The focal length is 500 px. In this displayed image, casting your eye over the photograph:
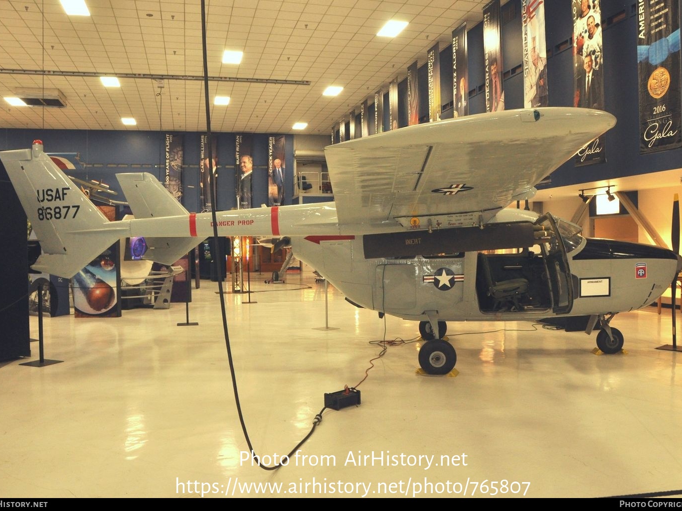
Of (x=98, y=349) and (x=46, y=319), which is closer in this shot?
(x=98, y=349)

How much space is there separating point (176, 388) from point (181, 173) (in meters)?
22.1

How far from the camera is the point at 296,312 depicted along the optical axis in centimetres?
1201

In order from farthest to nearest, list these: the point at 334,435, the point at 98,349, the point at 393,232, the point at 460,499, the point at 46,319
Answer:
1. the point at 46,319
2. the point at 98,349
3. the point at 393,232
4. the point at 334,435
5. the point at 460,499

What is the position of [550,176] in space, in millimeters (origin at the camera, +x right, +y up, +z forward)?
(4867, 1837, 11471)

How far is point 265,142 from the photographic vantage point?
2736 centimetres

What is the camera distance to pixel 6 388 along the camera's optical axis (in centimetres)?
565

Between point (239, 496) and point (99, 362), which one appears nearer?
point (239, 496)

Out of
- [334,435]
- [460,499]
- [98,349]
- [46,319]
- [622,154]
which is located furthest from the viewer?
[46,319]

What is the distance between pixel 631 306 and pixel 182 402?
5.62 meters

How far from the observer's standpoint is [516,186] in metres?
4.92

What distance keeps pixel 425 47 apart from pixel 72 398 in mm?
14409

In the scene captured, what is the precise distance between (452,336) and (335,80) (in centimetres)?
1314

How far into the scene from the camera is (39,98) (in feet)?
62.4

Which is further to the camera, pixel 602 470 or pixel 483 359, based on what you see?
pixel 483 359

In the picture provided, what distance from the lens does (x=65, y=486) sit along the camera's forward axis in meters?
3.22

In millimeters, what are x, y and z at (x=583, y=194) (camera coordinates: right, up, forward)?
(5811, 1462, 11792)

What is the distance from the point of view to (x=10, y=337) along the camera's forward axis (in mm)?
7028

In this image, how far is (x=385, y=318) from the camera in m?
10.7

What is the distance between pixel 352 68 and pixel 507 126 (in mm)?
15059

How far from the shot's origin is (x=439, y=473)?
3.30m

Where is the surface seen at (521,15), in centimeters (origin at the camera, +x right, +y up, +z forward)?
(436, 581, 1192)

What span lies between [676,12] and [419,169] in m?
7.18
